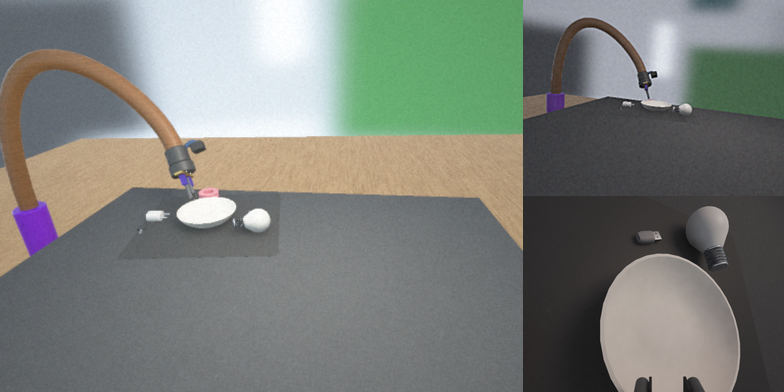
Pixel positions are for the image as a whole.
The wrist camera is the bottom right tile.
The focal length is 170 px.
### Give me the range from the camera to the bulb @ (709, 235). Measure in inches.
8.5 in

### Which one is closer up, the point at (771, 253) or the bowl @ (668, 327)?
The bowl @ (668, 327)

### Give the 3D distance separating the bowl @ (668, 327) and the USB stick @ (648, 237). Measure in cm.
11.0 cm

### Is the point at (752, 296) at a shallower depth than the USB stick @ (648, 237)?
No

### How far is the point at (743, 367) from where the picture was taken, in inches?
9.0 in

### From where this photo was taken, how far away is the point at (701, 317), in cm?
20.7 cm

